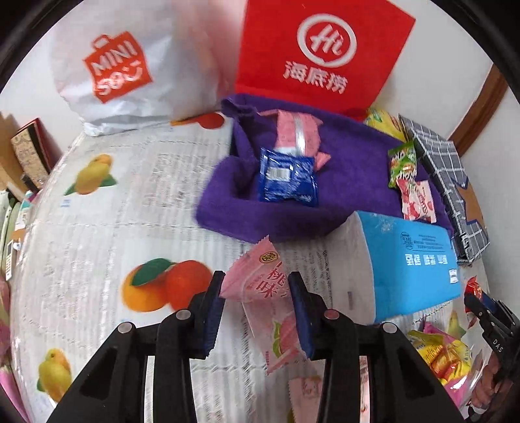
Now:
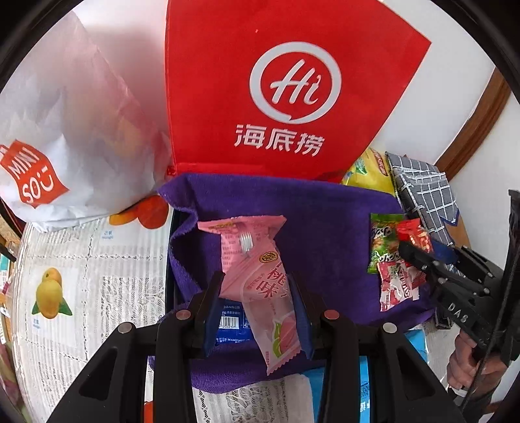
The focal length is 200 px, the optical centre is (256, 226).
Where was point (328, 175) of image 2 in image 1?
[353, 113]
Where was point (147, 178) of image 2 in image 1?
[212, 95]
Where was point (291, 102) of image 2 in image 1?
[324, 51]
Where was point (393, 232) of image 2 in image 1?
[406, 155]
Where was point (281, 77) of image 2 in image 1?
[318, 34]
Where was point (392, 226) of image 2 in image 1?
[405, 151]
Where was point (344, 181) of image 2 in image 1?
[365, 122]
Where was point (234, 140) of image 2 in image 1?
[284, 73]
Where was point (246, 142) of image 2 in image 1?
[292, 75]
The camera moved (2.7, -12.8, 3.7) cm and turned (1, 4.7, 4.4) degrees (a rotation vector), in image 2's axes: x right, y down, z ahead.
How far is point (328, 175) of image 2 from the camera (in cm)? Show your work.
Match in image 1: (353, 113)
Lens distortion: too large to triangulate
Estimated depth ~ 24.4 cm
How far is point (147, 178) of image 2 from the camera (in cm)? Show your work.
Match in image 1: (212, 95)
Lens distortion: too large to triangulate
Estimated depth ~ 20.6 cm
